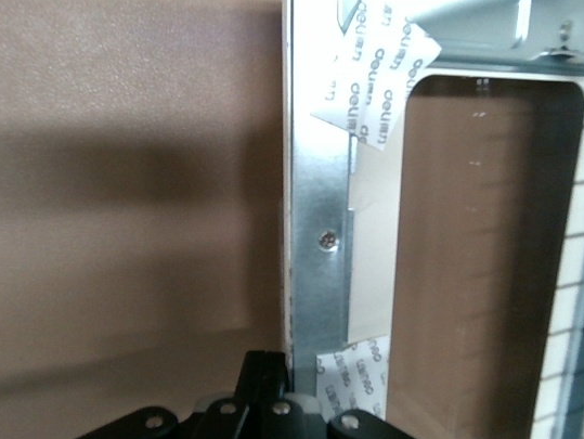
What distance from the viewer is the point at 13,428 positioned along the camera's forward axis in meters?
0.154

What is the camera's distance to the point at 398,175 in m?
0.131

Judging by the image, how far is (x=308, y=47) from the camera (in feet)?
0.373

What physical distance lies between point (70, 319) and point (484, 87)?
194 millimetres

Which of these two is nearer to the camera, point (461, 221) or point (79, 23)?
point (79, 23)

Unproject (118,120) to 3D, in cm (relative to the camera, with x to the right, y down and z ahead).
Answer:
(-5.9, -3.4, 14.4)

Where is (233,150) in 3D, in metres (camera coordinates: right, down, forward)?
(-0.022, -0.026, 0.159)

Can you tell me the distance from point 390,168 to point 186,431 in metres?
0.092

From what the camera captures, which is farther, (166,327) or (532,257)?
(532,257)

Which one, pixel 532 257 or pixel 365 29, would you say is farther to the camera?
pixel 532 257

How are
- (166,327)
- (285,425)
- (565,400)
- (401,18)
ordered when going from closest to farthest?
(285,425) < (401,18) < (166,327) < (565,400)

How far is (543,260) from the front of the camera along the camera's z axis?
0.716 feet

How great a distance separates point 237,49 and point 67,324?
0.118 meters

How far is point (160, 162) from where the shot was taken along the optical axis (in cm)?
15.1

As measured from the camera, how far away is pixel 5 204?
138 mm

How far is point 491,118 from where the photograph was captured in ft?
0.627

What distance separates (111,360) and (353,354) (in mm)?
93

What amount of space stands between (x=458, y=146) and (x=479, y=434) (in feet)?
0.546

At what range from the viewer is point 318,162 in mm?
120

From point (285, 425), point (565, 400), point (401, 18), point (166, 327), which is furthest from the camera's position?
point (565, 400)

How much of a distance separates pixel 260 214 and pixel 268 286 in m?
0.031

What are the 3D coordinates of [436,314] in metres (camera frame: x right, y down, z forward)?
(0.073, 0.048, 0.209)

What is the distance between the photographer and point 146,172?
15.0cm
